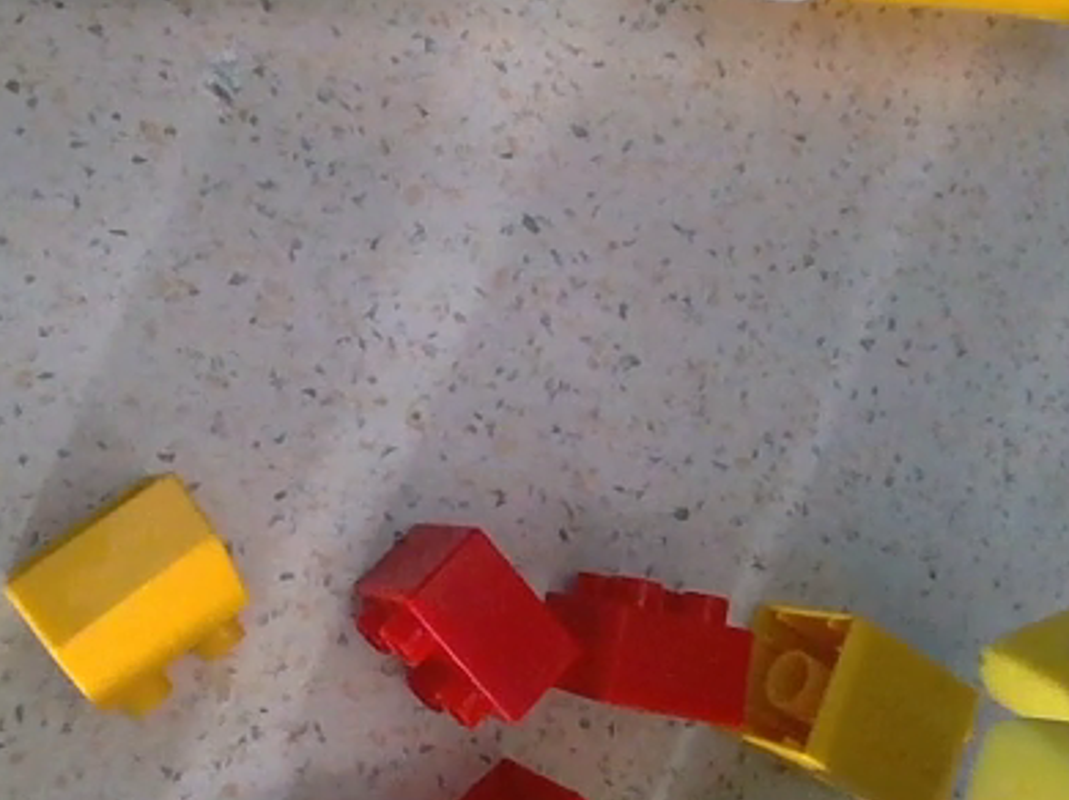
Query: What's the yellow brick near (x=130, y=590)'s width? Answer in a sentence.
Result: The real-world width of the yellow brick near (x=130, y=590) is close to 0.031 m.
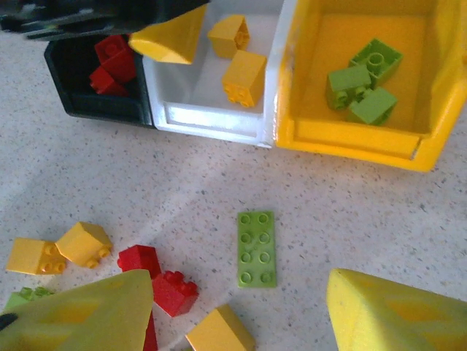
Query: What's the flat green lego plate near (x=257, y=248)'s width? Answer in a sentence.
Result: The real-world width of the flat green lego plate near (x=257, y=248) is close to 0.031 m.
